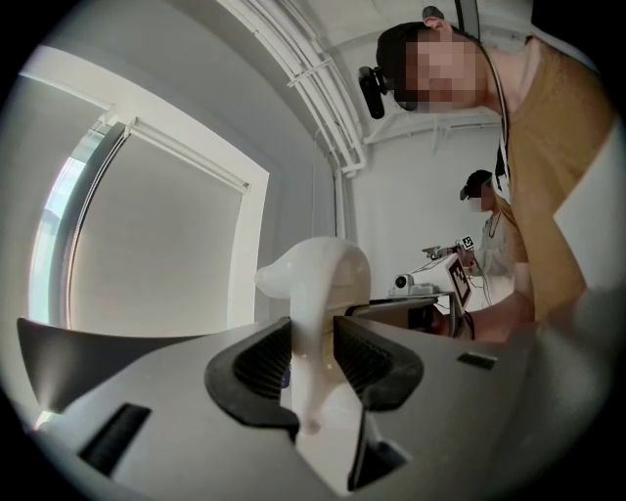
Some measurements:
Prompt: Let me know whether the surface at (371, 219) is farther from the camera than 150 centimeters.
Response: Yes.

Prompt: For this image, is the surface at (299, 198) less than 70 centimeters away from the camera?
Response: No.

Prompt: What is the distance between the camera and the surface at (294, 216)? No need to be exact.
Response: Around 98 centimeters.

Prompt: Depth estimate for the surface at (232, 142), please. No need to be exact.
Response: Around 56 centimeters.

Prompt: How far off is the surface at (390, 142) from whoever took this picture? No need to be exact.
Response: Around 204 centimeters.

Prompt: how far between the surface at (232, 142) and the surface at (400, 194)
No need to be exact.
Response: Around 206 centimeters.

Prompt: I want to know how far the surface at (201, 318) is from the camera. No need to be exact.
Response: Around 54 centimeters.

